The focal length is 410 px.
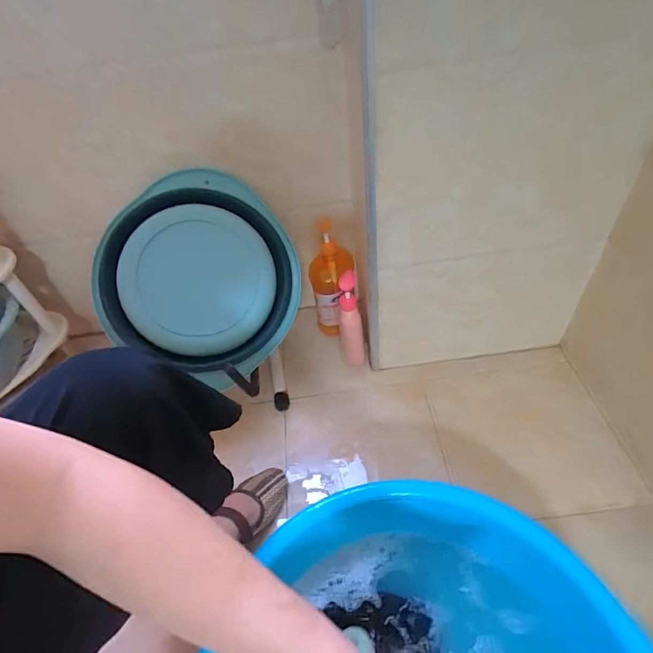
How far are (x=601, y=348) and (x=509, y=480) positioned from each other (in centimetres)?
31.0

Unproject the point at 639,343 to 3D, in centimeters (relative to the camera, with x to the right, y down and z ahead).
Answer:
(55.7, 3.1, 72.7)

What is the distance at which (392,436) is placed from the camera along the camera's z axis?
803 mm

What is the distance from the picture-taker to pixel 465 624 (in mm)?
531

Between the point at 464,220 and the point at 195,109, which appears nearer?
the point at 464,220

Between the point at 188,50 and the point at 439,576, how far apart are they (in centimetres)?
88.2

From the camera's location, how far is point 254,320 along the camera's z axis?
0.766 m

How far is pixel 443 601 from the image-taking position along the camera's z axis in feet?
1.807

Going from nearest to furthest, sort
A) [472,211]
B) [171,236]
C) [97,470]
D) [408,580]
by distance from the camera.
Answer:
1. [97,470]
2. [408,580]
3. [472,211]
4. [171,236]

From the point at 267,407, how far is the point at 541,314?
0.587m

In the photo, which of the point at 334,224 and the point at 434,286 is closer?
the point at 434,286

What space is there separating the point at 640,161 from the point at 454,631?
710 millimetres

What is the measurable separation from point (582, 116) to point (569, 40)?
0.113 meters

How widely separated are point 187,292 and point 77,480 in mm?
533

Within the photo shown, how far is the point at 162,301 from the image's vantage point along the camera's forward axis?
2.389 ft

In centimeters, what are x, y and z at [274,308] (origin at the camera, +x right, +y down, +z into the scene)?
(-10.0, -3.6, 78.8)

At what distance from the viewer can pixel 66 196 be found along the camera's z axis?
2.595 feet

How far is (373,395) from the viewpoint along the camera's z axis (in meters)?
0.871

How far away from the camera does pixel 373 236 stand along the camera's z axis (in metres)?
0.701

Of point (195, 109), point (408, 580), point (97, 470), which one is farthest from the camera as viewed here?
point (195, 109)

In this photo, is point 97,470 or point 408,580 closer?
point 97,470

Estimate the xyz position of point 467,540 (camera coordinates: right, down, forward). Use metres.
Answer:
(0.194, 0.296, 0.565)

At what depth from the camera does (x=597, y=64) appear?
19.28 inches
